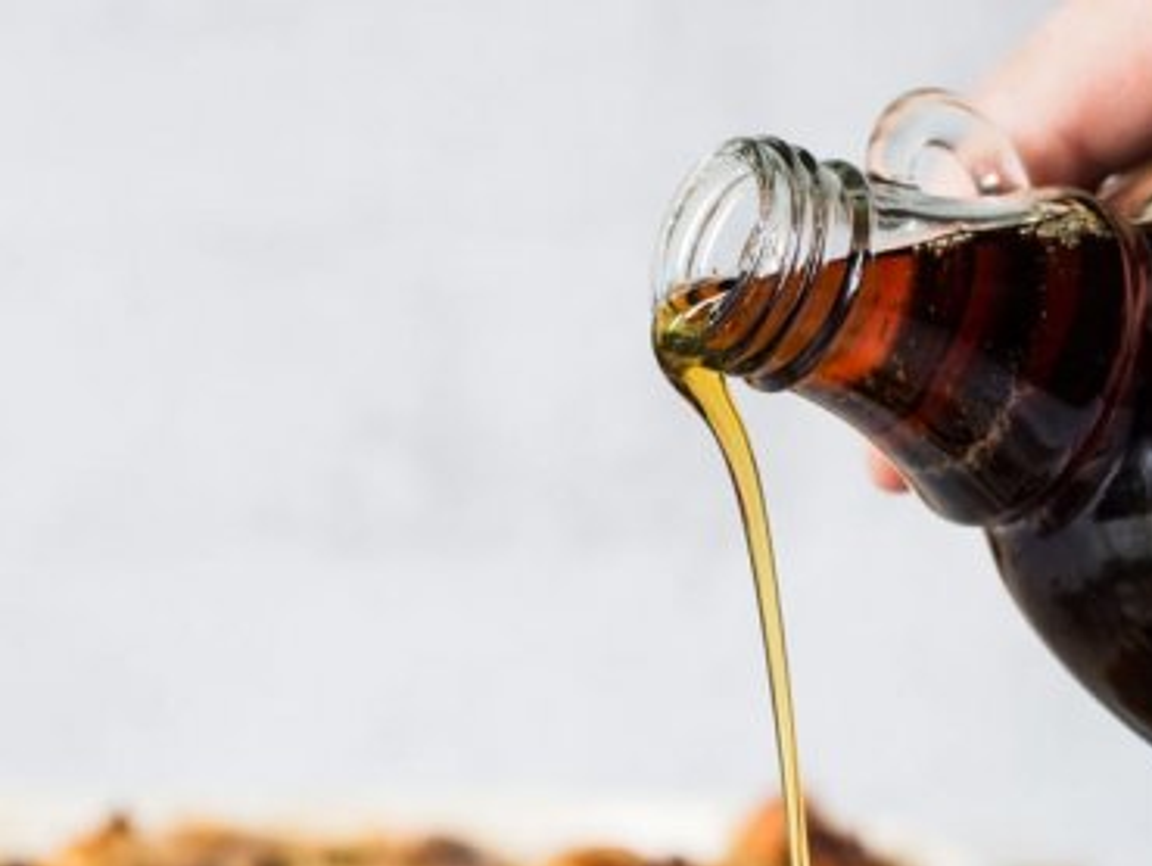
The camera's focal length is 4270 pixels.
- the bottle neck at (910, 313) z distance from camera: 51 centimetres
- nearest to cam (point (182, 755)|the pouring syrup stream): the pouring syrup stream
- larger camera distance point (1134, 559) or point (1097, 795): point (1097, 795)
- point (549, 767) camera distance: 95 centimetres
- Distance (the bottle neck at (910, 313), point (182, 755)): 47 centimetres
